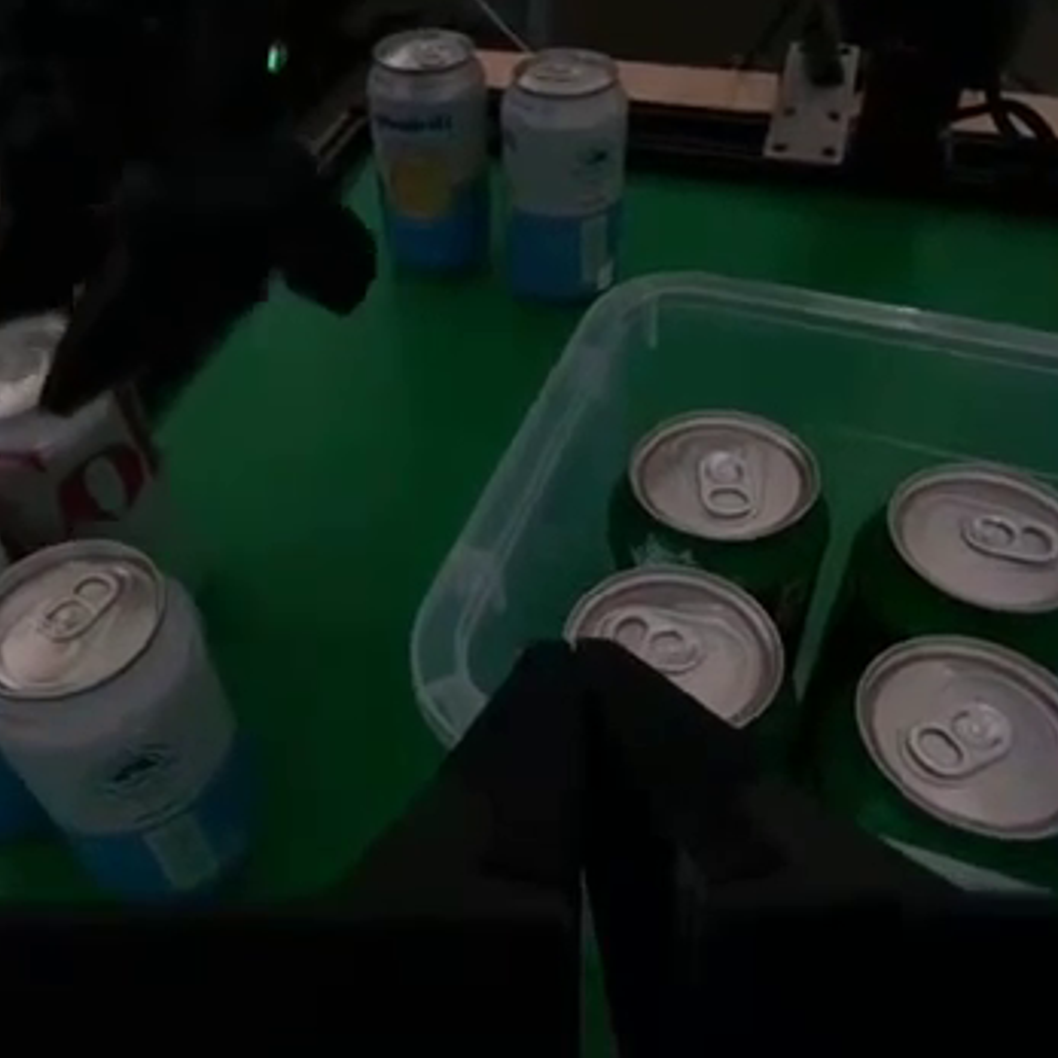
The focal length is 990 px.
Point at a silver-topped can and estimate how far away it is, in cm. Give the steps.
Pixel: (678, 614)
Endpoints: (599, 584), (783, 681)
Apparent span = √((783 − 599)² + (681 − 584)²) = 208 px
Actual span ≈ 5.2 cm
Distance from the camera = focal length × actual span / apparent span = 990 × 5.2 / 208 = 24.8 cm
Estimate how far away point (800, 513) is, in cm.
27.9
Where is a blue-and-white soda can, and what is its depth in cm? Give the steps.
Pixel: (562, 99)
Endpoints: (564, 50), (564, 300)
Apparent span = 300 − 50 = 250 px
Actual span ≈ 12.8 cm
Distance from the camera = focal length × actual span / apparent span = 990 × 12.8 / 250 = 50.7 cm
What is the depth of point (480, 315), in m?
0.564
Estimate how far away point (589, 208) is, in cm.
51.9
